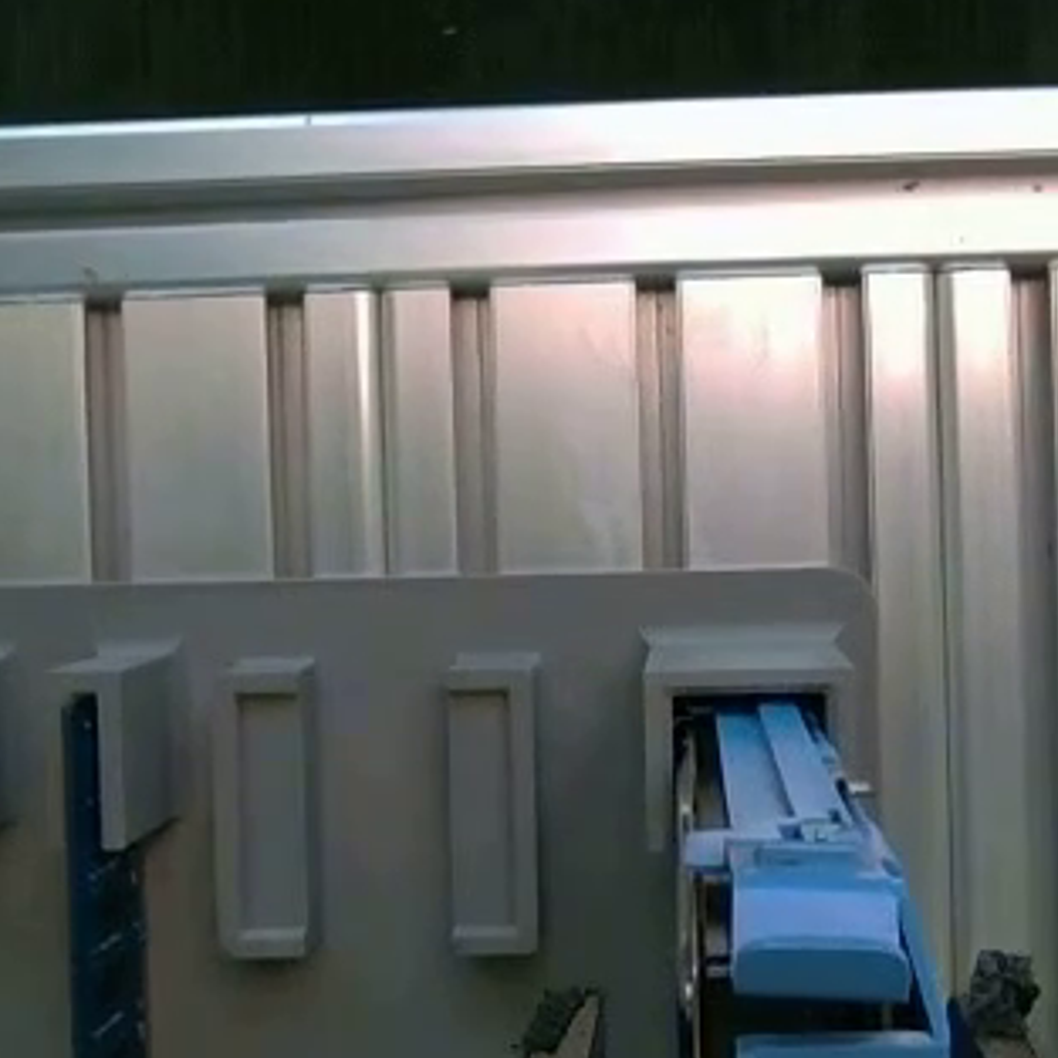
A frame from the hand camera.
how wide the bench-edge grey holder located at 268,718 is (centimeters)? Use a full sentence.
Measured across, the bench-edge grey holder located at 268,718 comes to 2.0 cm.

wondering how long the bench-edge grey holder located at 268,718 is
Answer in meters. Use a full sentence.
At full length, the bench-edge grey holder located at 268,718 measures close to 0.060 m.

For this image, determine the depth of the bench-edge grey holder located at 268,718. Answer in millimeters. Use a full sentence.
Along the camera's viewing axis, the bench-edge grey holder located at 268,718 is 270 mm out.

